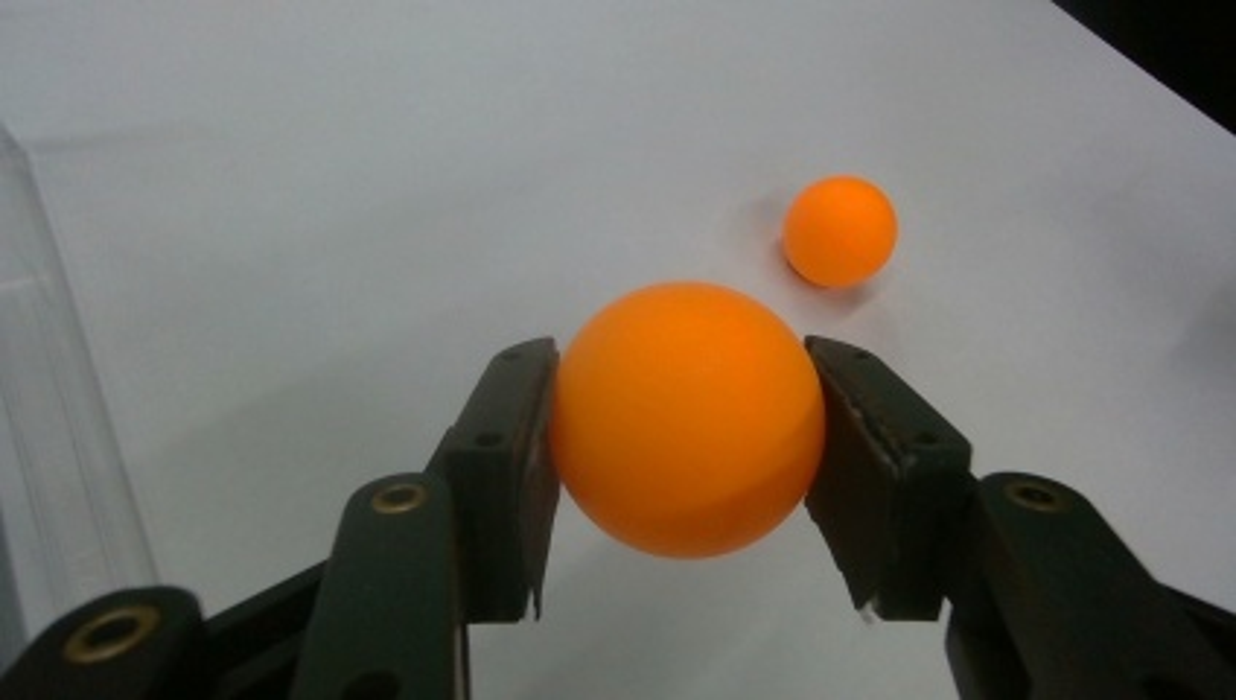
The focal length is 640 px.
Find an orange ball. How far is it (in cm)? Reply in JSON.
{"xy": [689, 398], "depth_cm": 7.4}
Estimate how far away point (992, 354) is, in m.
0.247
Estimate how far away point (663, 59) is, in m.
0.293
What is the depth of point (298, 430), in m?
0.164
